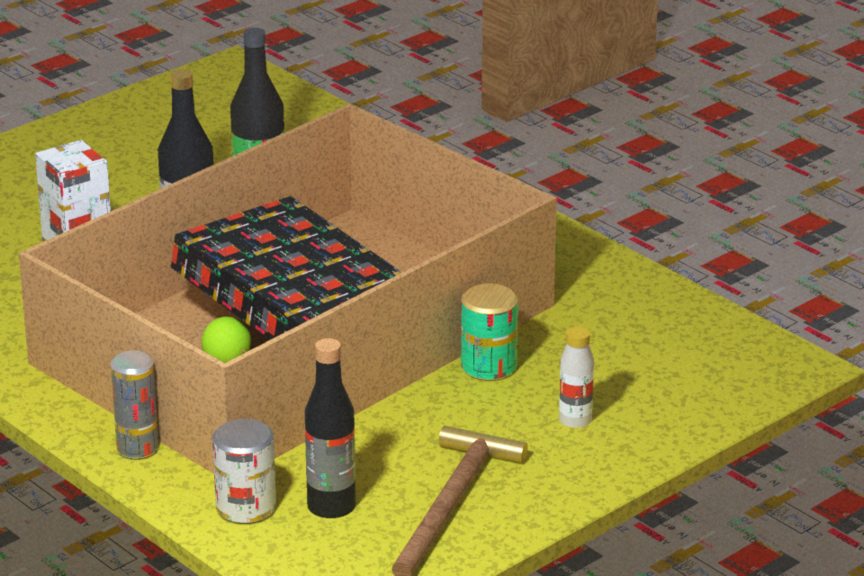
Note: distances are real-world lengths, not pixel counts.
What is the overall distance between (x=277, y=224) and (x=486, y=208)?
0.976 ft

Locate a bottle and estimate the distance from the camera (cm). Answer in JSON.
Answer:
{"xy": [576, 379], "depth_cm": 354.9}

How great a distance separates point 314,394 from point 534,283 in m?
0.545

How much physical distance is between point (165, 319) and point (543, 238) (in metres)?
0.527

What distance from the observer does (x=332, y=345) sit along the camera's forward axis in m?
3.321

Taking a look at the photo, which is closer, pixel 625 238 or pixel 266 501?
pixel 266 501

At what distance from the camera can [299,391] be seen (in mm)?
3512

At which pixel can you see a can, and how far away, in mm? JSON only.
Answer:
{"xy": [134, 404], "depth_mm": 3477}

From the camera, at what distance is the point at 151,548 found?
4514mm

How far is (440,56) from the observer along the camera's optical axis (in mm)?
6071

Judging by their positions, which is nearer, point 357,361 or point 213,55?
point 357,361

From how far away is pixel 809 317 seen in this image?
202.04 inches

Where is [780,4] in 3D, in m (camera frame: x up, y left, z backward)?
(0.638, -0.787, -6.297)

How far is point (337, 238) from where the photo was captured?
12.364ft

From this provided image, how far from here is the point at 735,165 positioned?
564.0cm

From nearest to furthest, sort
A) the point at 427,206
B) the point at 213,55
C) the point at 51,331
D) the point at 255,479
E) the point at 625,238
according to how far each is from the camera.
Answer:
1. the point at 255,479
2. the point at 51,331
3. the point at 427,206
4. the point at 213,55
5. the point at 625,238

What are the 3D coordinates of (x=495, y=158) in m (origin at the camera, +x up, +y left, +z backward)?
(0.262, -0.129, -5.664)

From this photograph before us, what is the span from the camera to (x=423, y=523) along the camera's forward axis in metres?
3.362

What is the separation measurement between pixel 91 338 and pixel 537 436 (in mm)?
586
